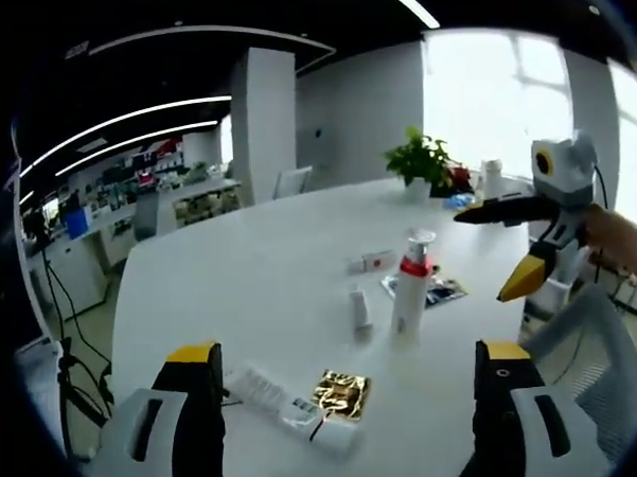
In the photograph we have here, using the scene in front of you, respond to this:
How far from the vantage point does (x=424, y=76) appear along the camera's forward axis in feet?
5.985

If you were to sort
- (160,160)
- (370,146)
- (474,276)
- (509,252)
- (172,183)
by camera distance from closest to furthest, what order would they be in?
(474,276) < (509,252) < (370,146) < (172,183) < (160,160)

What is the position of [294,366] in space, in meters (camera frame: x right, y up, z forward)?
(-0.037, -0.175, 0.273)

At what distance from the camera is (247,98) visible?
2192 millimetres

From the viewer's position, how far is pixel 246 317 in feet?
1.226

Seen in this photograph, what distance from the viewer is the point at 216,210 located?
3.755 m

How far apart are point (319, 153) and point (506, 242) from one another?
306.0 centimetres

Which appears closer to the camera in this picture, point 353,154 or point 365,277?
point 365,277

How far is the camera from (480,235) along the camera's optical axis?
623mm

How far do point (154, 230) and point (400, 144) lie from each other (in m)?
2.648

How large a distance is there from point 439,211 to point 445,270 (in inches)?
21.07

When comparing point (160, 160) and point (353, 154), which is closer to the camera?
point (353, 154)

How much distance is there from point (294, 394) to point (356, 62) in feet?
10.911

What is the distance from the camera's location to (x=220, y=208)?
366.9 cm

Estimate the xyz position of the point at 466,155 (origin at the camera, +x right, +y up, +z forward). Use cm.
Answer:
(153.3, 90.8, 187.7)

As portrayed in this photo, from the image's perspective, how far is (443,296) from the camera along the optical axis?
371 mm

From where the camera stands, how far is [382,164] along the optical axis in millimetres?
2607

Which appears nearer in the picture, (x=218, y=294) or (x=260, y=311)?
(x=260, y=311)

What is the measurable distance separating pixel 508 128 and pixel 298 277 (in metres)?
2.417

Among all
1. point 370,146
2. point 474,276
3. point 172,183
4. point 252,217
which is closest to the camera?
point 474,276

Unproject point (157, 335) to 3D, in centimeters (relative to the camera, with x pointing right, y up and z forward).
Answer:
(-31.4, -17.6, 31.7)

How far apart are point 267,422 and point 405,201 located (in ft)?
3.505

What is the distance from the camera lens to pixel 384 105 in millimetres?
2297
